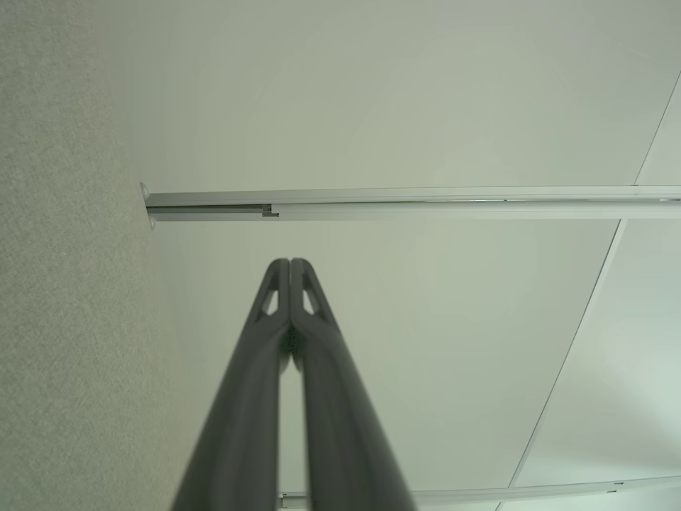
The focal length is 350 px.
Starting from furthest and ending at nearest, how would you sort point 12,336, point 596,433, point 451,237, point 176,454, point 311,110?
1. point 596,433
2. point 451,237
3. point 311,110
4. point 176,454
5. point 12,336

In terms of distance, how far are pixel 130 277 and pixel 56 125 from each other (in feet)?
0.503

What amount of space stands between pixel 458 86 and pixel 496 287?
447mm

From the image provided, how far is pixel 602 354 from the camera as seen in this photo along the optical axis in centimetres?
95.1

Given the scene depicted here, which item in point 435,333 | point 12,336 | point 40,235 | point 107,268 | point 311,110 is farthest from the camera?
point 435,333

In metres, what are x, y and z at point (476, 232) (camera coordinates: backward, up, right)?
(-0.773, 0.050, 0.283)

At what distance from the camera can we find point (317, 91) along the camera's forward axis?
61.6cm

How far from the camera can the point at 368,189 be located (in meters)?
0.711

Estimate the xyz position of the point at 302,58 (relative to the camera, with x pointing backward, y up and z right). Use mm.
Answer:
(-588, 343, -66)

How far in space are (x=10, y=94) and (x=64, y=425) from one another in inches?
8.34

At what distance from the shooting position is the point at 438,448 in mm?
1097

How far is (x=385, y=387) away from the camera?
96.3 centimetres

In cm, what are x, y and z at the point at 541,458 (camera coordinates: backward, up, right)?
(-114.8, -62.8, 61.7)

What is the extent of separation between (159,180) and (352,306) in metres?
0.507

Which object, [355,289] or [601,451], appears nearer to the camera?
[355,289]

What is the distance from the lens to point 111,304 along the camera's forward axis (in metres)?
0.277

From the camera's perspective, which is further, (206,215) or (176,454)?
(206,215)

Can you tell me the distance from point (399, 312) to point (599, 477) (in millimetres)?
998

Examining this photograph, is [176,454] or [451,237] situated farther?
[451,237]

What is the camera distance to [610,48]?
0.625 m

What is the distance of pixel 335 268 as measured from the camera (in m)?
0.787

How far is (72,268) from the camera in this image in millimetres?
225

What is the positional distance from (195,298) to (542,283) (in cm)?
80.0
